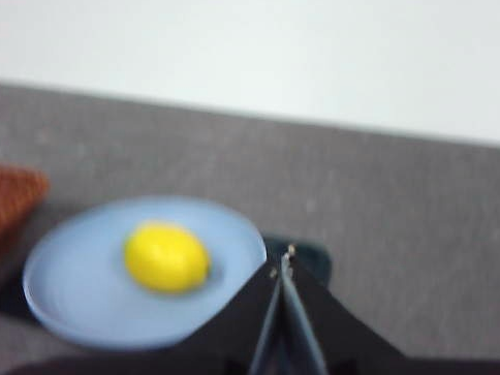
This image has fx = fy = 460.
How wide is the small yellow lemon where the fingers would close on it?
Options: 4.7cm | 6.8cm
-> 6.8cm
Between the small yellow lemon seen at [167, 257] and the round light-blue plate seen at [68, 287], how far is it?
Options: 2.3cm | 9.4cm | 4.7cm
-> 9.4cm
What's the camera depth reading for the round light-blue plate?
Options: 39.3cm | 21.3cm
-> 39.3cm
